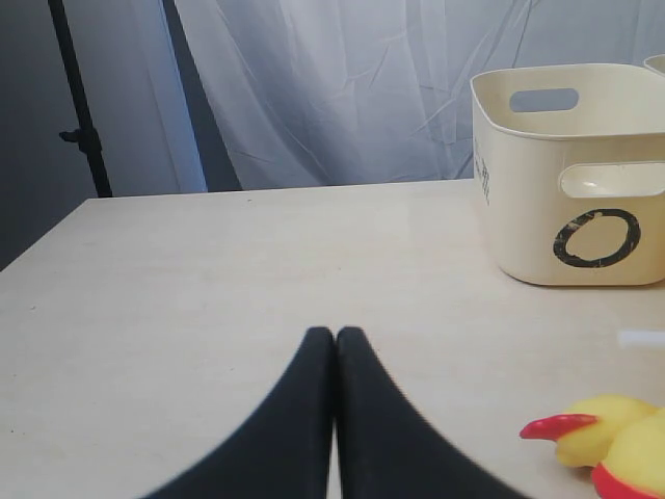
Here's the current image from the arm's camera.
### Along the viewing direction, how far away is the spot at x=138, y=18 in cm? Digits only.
93.1

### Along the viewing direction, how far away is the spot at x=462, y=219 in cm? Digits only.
58.4

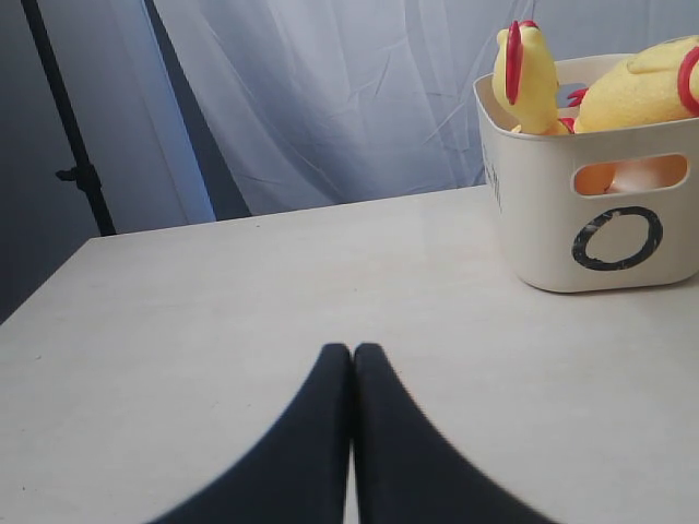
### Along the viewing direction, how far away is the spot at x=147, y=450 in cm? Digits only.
38.3

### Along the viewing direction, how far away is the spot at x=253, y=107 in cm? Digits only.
91.1

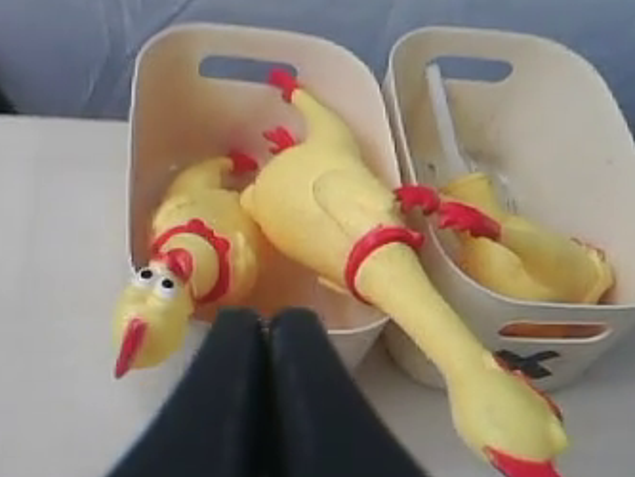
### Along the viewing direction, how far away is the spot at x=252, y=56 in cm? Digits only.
68.7

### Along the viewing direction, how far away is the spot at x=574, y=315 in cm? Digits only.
61.5

